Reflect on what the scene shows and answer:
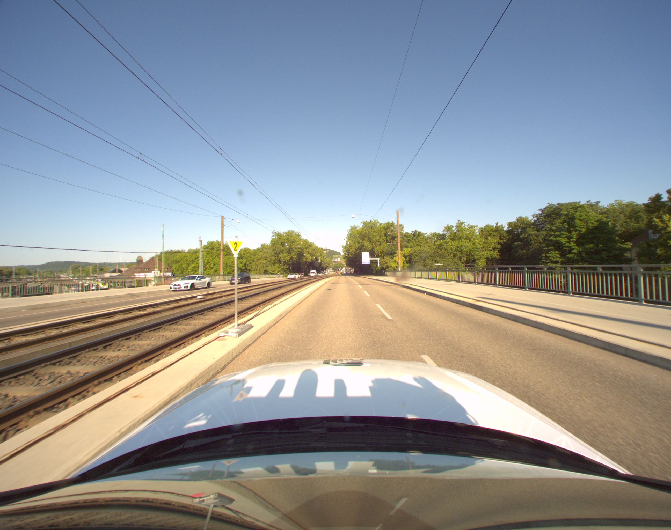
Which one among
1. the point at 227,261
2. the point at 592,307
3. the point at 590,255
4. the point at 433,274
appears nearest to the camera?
the point at 592,307

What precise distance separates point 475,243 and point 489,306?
5054 centimetres

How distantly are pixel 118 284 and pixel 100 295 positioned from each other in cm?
725

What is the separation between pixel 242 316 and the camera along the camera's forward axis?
309 inches

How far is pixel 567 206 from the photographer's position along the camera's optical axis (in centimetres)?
4323

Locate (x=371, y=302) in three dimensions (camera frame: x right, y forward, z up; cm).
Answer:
(132, 1070, -162)

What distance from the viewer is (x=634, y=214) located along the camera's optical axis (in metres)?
43.9

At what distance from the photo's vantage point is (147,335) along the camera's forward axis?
5.73 metres

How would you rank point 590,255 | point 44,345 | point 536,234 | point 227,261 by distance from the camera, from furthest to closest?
1. point 227,261
2. point 536,234
3. point 590,255
4. point 44,345

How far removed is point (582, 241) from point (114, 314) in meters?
46.6

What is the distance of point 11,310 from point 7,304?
1973mm

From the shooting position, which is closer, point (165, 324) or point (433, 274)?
point (165, 324)

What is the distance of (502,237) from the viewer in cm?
5713

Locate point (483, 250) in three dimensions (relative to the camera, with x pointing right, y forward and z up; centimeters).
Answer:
(2745, 4791, 243)

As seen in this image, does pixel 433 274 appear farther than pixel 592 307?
Yes

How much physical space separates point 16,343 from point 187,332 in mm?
2814

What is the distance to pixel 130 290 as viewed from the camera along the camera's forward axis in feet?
69.8

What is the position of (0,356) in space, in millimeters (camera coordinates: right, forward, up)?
(-6211, 4589, -1672)

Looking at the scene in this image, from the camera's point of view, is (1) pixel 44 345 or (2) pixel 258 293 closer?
(1) pixel 44 345

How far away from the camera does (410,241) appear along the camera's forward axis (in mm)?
67300

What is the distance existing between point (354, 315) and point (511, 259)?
67237 mm

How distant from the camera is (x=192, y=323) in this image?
694cm

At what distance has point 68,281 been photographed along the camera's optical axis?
18625 millimetres
